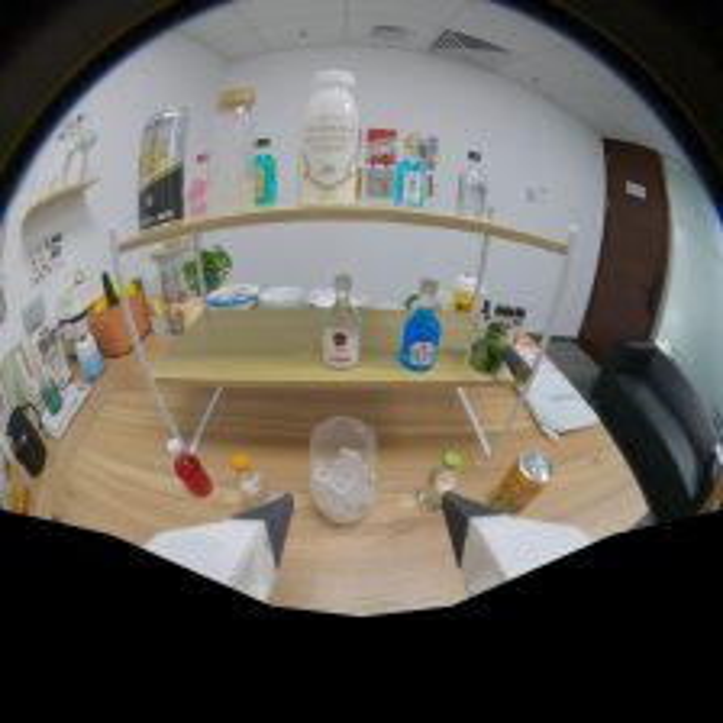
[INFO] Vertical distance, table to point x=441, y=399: 0.0 in
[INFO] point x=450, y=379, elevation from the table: 6.3 in
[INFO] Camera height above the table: 13.3 in
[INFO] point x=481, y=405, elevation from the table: 0.0 in
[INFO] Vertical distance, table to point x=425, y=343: 7.7 in
